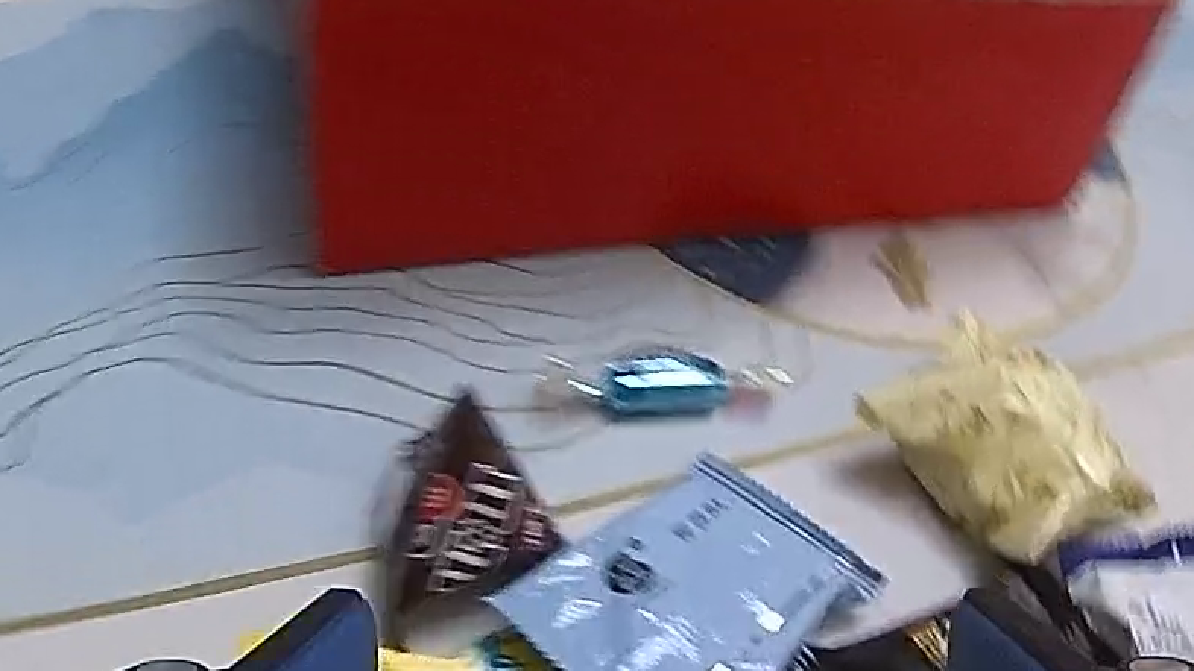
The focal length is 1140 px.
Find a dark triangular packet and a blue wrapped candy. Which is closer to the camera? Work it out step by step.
Dark triangular packet: at (459, 518), depth ≈ 25.7 cm
Blue wrapped candy: at (657, 384), depth ≈ 32.4 cm
Comparison: 25.7 < 32.4
Closer: dark triangular packet
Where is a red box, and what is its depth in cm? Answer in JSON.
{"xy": [710, 116], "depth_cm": 33.3}
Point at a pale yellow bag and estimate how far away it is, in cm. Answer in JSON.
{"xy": [1006, 457], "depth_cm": 30.1}
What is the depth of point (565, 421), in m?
0.323
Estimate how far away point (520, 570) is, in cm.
26.3
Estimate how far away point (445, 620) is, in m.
0.276
